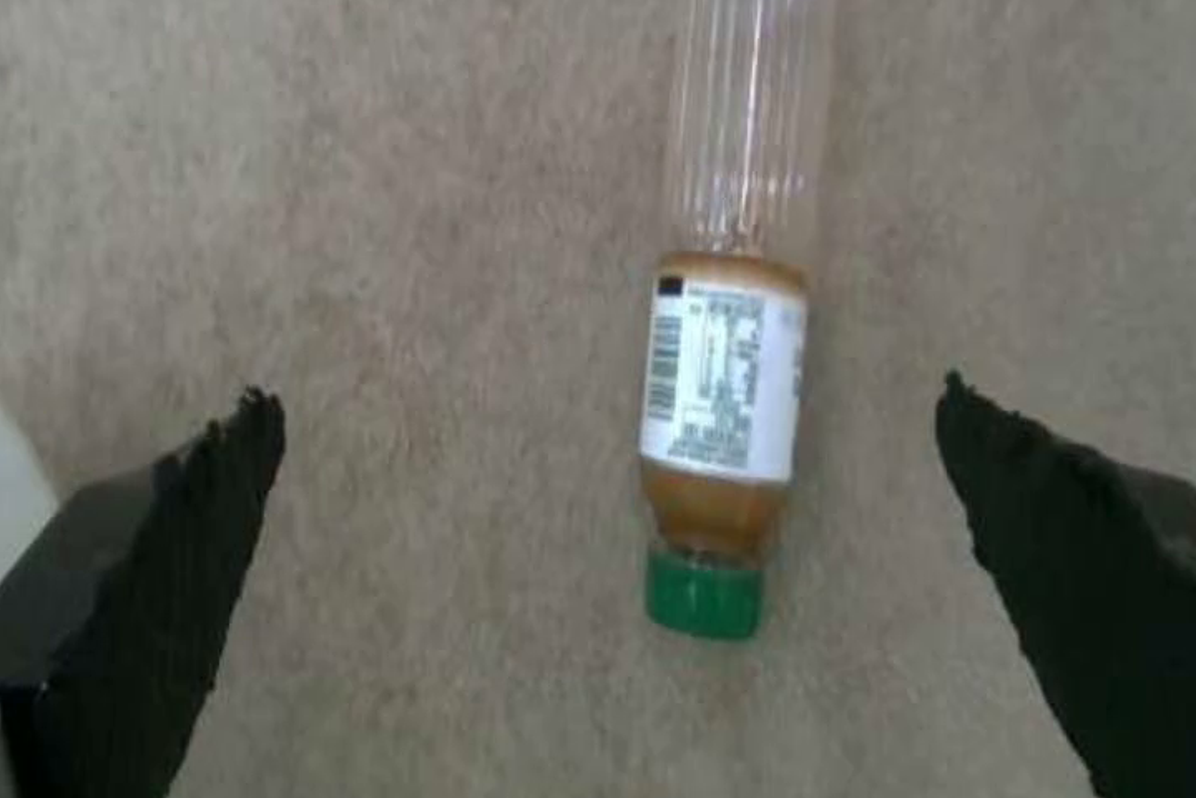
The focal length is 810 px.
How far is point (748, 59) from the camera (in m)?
0.263
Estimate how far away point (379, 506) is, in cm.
35.9
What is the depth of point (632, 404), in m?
0.315
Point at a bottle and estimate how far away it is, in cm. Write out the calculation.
Location: (728, 318)
Opposite edges: (654, 280), (808, 293)
Apparent span = √((808 − 654)² + (293 − 280)²) = 155 px
Physical span ≈ 4.8 cm
Depth = focal length × physical span ÷ apparent span = 810 × 4.8 ÷ 155 = 25.1 cm
